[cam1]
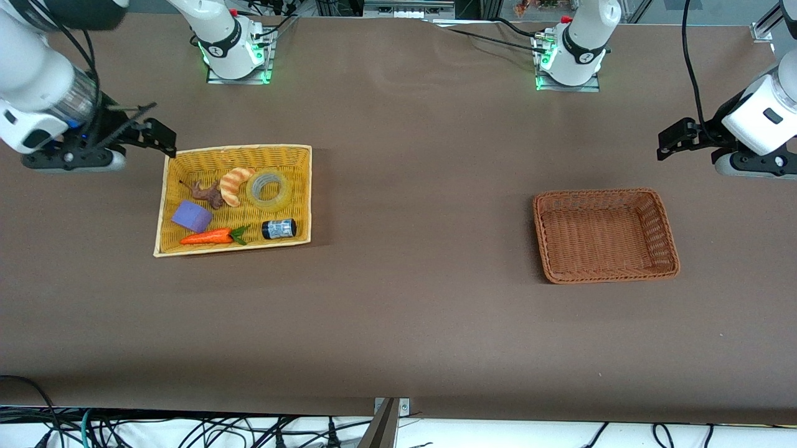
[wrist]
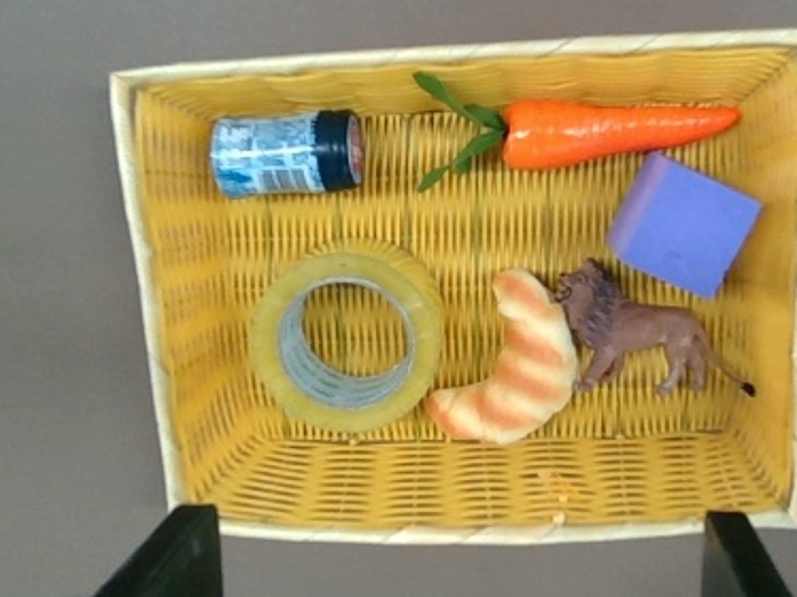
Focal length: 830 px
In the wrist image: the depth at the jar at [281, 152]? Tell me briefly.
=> The jar at [281, 152] sits 18.2 inches from the camera.
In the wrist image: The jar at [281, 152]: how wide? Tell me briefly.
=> The width of the jar at [281, 152] is 1.7 inches.
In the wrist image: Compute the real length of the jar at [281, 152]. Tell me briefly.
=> The span of the jar at [281, 152] along its longest direction is 3.3 inches.
